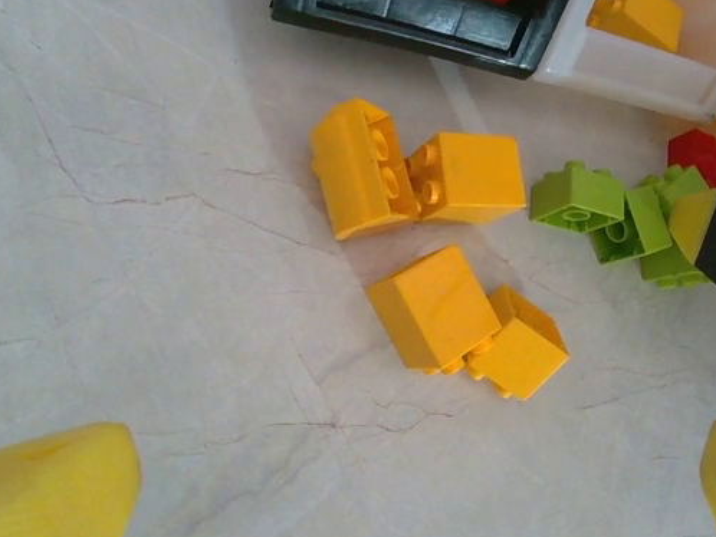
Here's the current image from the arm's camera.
Query: Would the horizontal pixel coordinate of the centre be smaller than that of the red lego at (699, 150)?
A: no
B: yes
Result: B
Query: A tray lid slides in from the camera's right side. Which is hidden last: the red lego at (699, 150) or the yellow brick at (466, 175)?
A: the yellow brick
B: the red lego
Result: A
